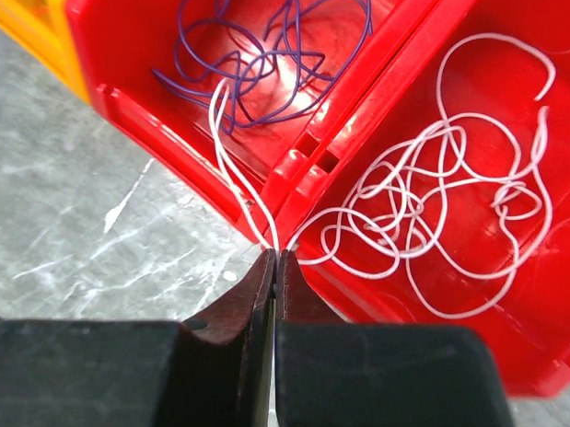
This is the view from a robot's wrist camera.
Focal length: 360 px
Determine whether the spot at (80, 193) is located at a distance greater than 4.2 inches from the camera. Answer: yes
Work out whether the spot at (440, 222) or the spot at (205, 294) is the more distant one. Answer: the spot at (205, 294)
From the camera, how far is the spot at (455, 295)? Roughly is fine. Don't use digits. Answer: eight inches
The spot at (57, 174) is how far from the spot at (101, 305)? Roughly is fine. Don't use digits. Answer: four inches
